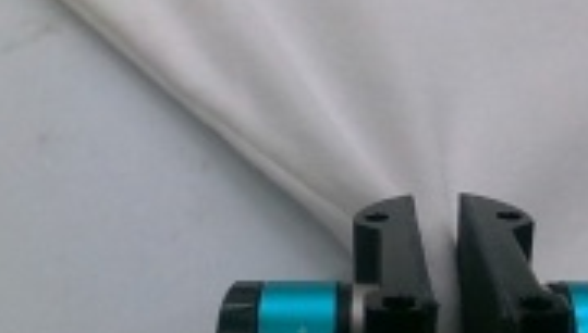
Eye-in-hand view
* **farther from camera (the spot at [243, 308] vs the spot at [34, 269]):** spot at [34, 269]
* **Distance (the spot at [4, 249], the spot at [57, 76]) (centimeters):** 4
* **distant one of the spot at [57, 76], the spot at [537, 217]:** spot at [57, 76]
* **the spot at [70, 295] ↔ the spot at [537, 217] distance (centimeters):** 8
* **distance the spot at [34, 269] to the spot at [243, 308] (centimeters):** 5
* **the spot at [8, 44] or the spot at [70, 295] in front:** spot at [70, 295]
